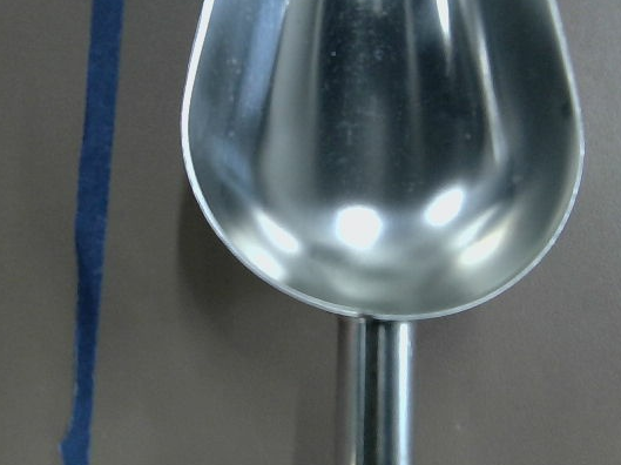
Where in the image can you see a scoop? (383, 123)
